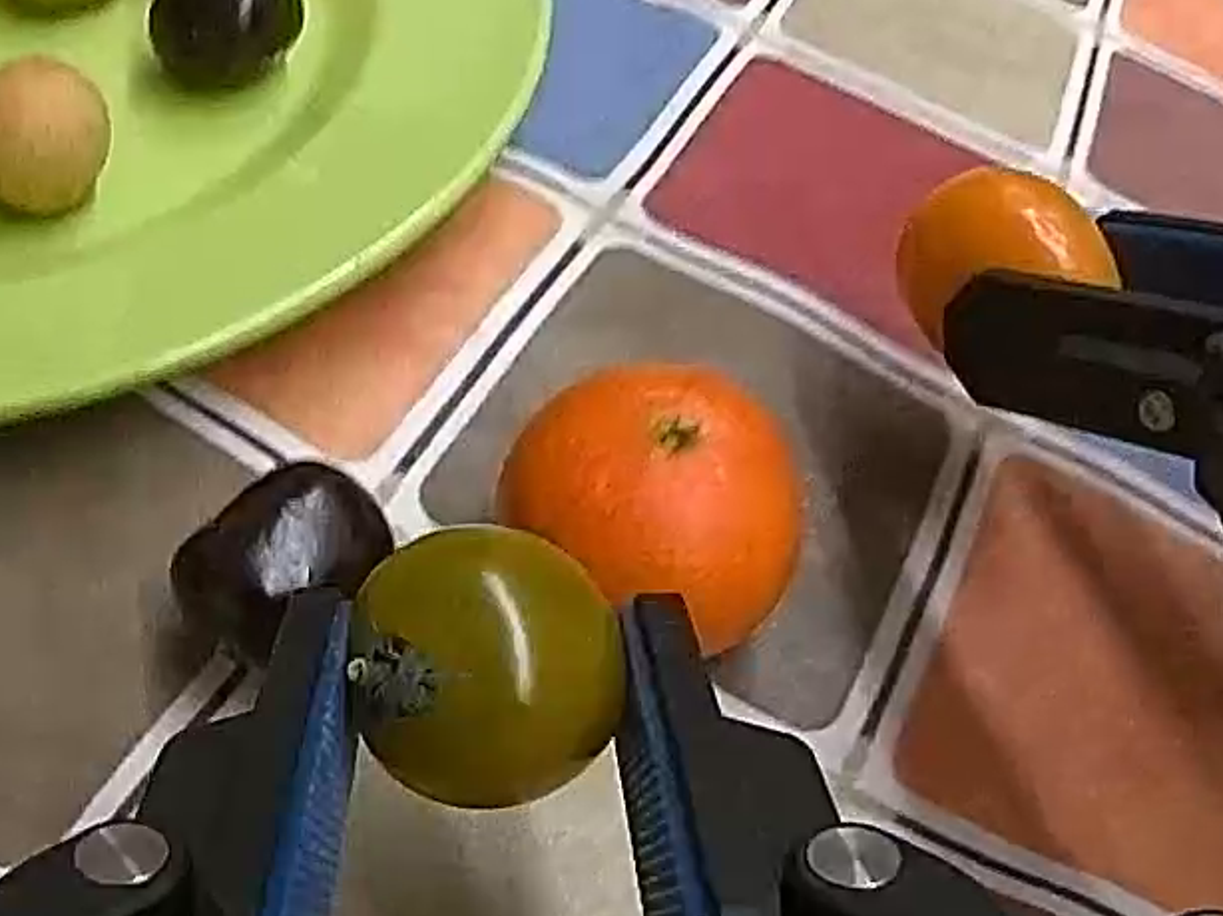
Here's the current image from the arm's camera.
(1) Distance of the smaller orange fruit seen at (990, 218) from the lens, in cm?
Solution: 17.1 cm
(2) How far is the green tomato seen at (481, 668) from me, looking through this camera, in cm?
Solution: 10.7 cm
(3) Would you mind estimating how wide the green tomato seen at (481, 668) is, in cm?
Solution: 2.6 cm
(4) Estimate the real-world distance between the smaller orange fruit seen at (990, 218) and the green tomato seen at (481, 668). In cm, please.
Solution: 10.9 cm
